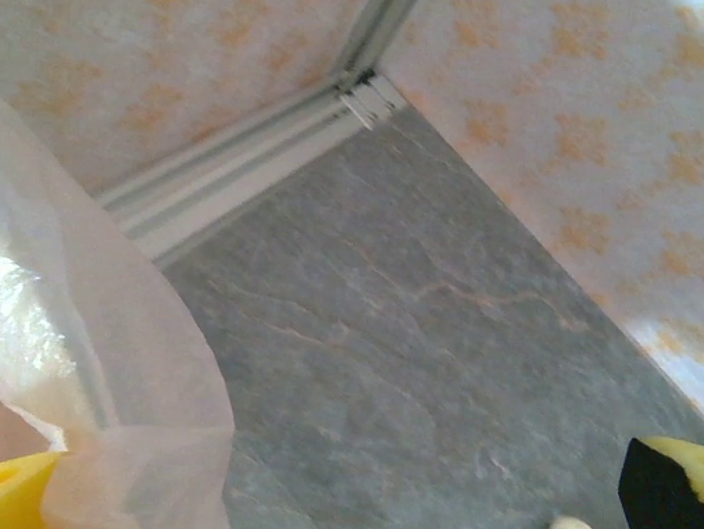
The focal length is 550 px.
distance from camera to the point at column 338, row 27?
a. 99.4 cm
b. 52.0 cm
b
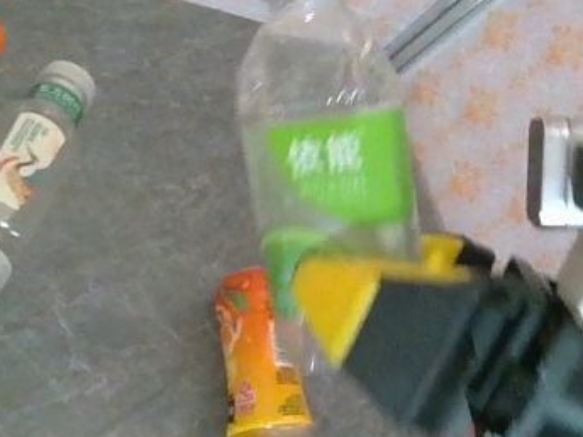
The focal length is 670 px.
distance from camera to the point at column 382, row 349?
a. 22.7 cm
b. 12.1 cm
a
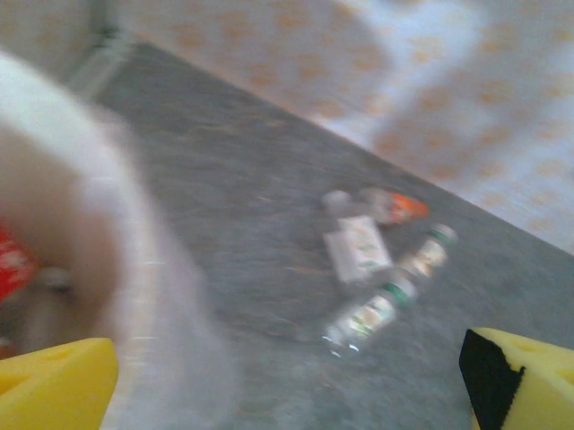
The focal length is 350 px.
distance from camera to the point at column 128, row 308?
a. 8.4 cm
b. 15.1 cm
b
